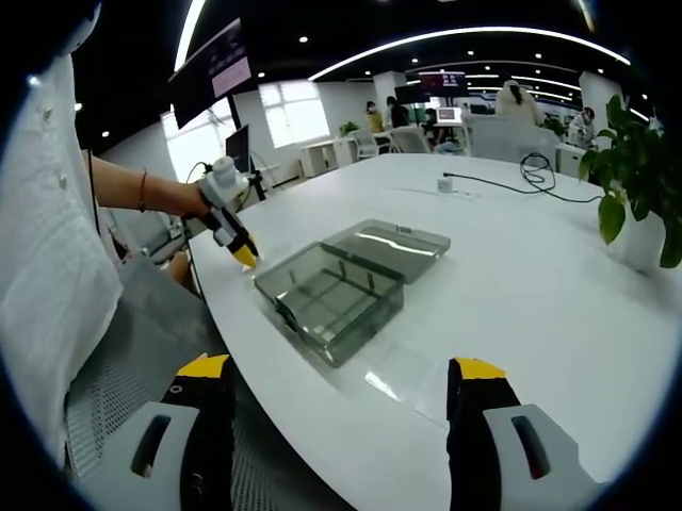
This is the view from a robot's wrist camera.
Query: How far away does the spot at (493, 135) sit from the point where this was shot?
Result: 0.87 m.
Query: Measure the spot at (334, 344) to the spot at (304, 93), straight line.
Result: 6.35 m.
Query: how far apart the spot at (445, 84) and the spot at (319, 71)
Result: 4.08 m.
